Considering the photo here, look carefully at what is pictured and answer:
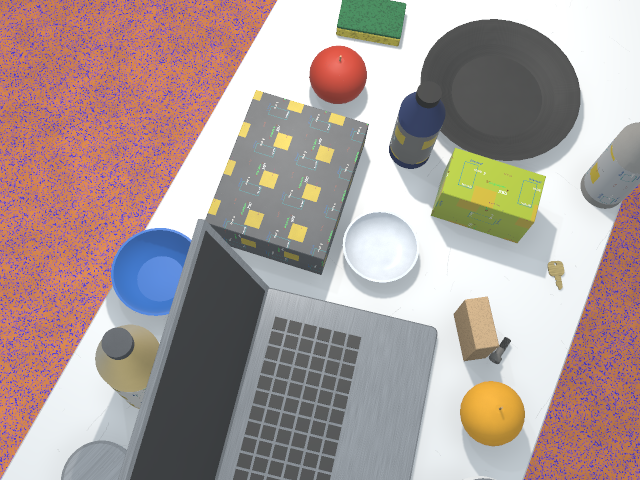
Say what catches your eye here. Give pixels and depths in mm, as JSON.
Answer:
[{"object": "bottle", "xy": [417, 126], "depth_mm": 1021}]

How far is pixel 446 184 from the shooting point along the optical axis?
1035mm

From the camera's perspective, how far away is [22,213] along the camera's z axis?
1.802 m

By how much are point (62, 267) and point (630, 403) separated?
123.8 cm

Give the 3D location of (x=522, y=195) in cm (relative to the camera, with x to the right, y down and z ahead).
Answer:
(25.5, -5.6, 103.5)

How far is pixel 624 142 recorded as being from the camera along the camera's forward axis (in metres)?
0.998

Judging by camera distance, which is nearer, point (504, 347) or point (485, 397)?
point (485, 397)

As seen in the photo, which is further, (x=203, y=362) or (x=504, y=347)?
(x=504, y=347)

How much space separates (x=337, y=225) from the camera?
3.547 feet

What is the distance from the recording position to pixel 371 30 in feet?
3.843

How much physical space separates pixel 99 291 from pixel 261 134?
829 millimetres

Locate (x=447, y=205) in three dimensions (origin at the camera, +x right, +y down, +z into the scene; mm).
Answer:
(164, -44, 1059)

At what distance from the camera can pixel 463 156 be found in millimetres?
1049

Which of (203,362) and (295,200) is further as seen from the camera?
(295,200)

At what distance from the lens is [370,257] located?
1.076 metres

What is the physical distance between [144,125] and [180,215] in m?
0.864

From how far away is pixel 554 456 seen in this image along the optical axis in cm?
168.1

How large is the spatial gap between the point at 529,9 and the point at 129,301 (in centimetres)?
72.2
